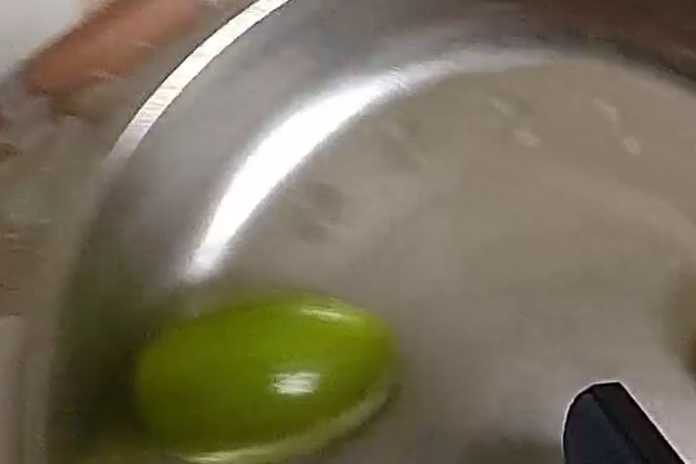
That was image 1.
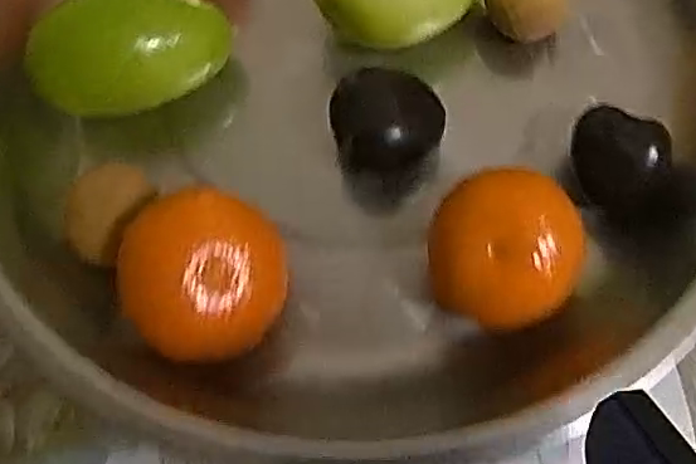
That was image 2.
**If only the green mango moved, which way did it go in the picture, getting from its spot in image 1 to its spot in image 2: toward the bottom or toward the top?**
toward the top

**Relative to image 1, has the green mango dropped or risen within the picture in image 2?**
risen

